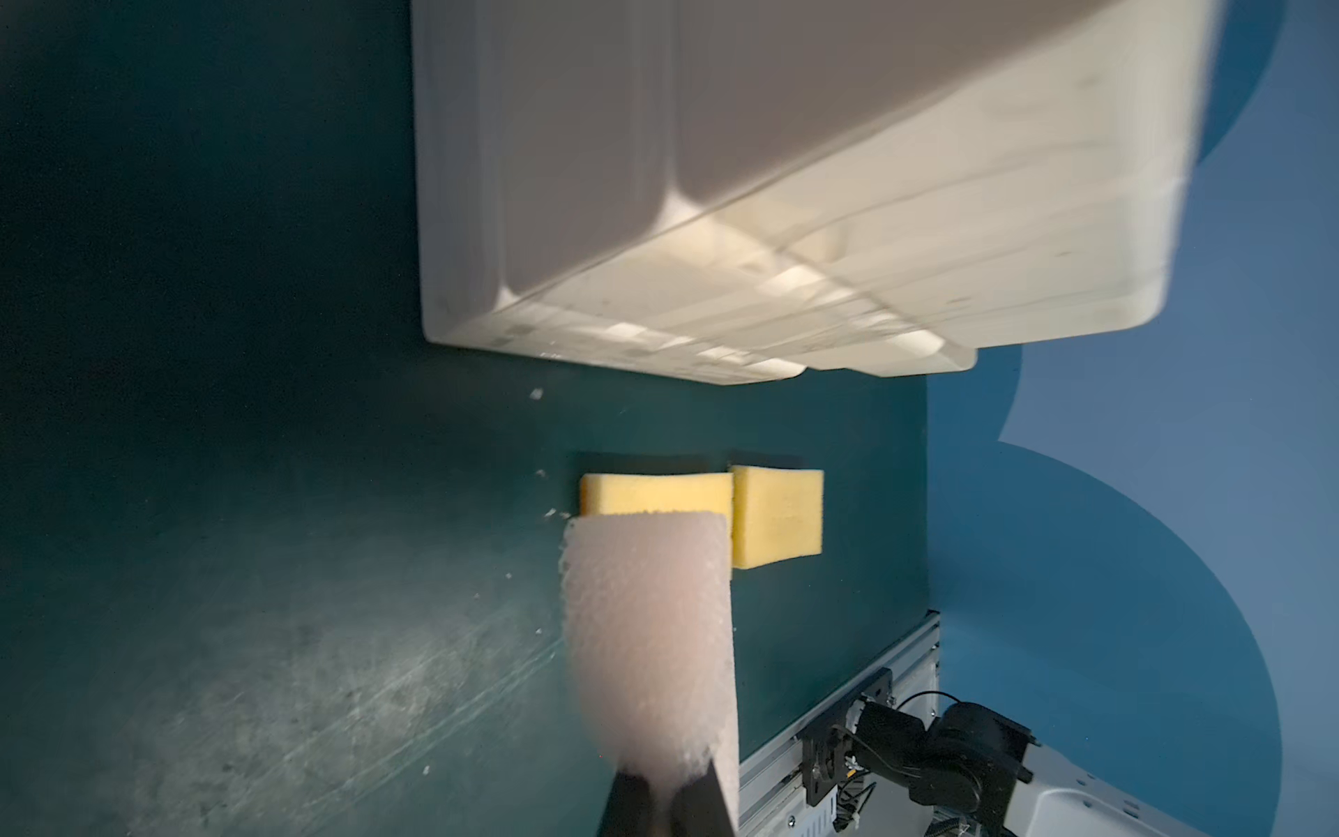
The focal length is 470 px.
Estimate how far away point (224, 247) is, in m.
0.156
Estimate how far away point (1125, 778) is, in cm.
56.7
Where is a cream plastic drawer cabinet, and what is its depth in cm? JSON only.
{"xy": [796, 217], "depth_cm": 9.2}
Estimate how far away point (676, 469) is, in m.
0.304
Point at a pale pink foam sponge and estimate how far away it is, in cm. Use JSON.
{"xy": [650, 636], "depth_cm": 8.1}
